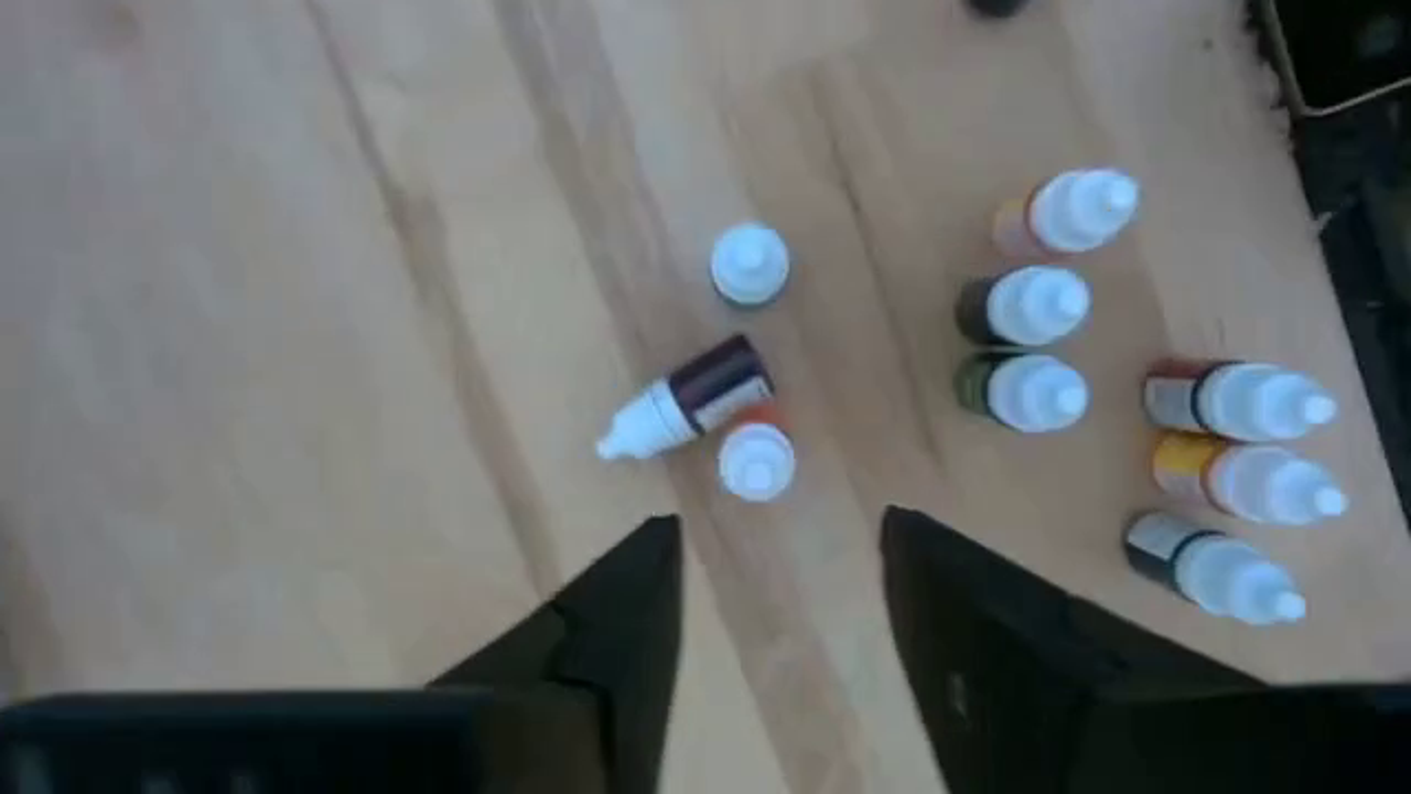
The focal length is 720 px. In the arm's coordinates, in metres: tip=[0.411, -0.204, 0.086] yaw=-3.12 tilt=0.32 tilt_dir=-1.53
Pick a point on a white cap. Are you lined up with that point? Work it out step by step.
White cap: pixel (752, 252)
Going straight down, the gripper lands at: (760, 489)
Offset right in the image ≈ -0.001 m
Offset up in the image ≈ 0.050 m
Image right, in the arm's axes = (cos(yaw), sin(yaw)) = (cos(-3.12), sin(-3.12)) = (-1.000, -0.022)
Image up, in the arm's axes = (-sin(yaw), cos(yaw)) = (0.022, -1.000)
Move = offset right × image right + offset up × image up = -0.001 × (-1.000, -0.022) + 0.050 × (0.022, -1.000) = (0.002, -0.050) m
Goal = tip + move = (0.411, -0.204) + (0.002, -0.050) = (0.413, -0.254) m
Distance to move = √(0.002² + (-0.050)²) = 0.050 m
Lined up (within 0.02 m)? 0.050 ≥ 0.02, so no
